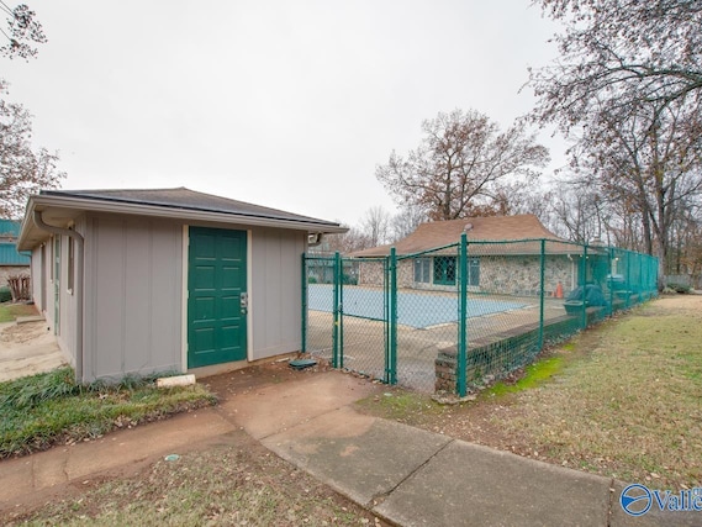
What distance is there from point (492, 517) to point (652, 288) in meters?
20.4

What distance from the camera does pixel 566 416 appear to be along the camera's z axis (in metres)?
3.51

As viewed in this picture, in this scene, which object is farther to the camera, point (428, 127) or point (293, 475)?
point (428, 127)

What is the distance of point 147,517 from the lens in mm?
2143

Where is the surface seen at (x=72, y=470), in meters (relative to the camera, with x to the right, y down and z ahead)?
(-2.21, 1.64, 2.74)

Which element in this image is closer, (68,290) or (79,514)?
(79,514)

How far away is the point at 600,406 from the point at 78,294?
604 centimetres

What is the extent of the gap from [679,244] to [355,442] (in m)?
39.1

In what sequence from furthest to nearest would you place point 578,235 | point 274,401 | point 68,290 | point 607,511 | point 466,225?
point 578,235 > point 466,225 > point 68,290 > point 274,401 > point 607,511

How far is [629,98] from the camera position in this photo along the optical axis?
6.19m

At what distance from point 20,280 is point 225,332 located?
19290 mm

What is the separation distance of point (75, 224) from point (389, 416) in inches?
180

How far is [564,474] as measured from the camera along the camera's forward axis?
2.55 m

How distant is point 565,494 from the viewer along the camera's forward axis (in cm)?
233

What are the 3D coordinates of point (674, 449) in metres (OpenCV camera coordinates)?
(2.59, 1.49, 2.85)

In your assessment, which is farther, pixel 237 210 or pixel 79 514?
pixel 237 210

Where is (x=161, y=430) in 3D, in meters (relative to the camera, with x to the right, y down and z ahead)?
(-1.89, 1.65, 3.45)

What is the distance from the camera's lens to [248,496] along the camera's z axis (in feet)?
7.77

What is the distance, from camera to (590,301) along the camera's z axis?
8912 mm

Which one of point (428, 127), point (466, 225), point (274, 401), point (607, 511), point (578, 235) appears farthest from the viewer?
point (578, 235)

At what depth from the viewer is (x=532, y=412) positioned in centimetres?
364

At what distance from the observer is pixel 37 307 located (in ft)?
42.7

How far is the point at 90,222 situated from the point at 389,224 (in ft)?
144
